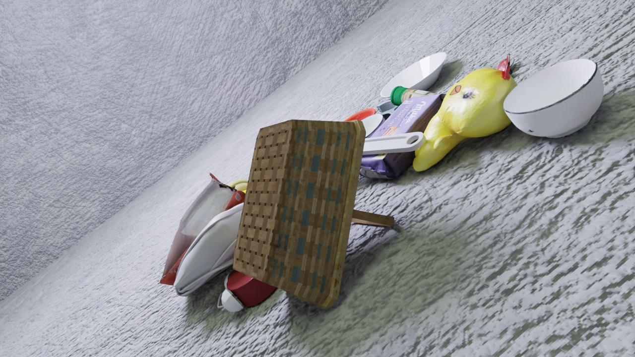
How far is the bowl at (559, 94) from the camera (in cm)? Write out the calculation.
Edge pixels: (505, 98), (603, 98)
Actual size ≈ 12.3 cm
Size in pixels = 603 − 505 = 98 px
Focal length ≈ 460 px
Depth = focal length × actual size ÷ size in pixels = 460 × 12.3 ÷ 98 = 57.7 cm
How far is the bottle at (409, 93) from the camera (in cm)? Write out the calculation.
Edge pixels: (393, 104), (429, 91)
Actual size ≈ 7.6 cm
Size in pixels = √((429 − 393)² + (104 − 91)²) = 38 px
Depth = focal length × actual size ÷ size in pixels = 460 × 7.6 ÷ 38 = 92.0 cm
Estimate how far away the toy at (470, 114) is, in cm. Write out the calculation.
Edge pixels: (509, 56), (414, 169)
Actual size ≈ 22.4 cm
Size in pixels = √((509 − 414)² + (169 − 56)²) = 148 px
Depth = focal length × actual size ÷ size in pixels = 460 × 22.4 ÷ 148 = 69.6 cm
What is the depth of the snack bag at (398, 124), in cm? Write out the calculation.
Edge pixels: (360, 174), (444, 95)
Actual size ≈ 20.5 cm
Size in pixels = √((444 − 360)² + (174 − 95)²) = 115 px
Depth = focal length × actual size ÷ size in pixels = 460 × 20.5 ÷ 115 = 82.0 cm
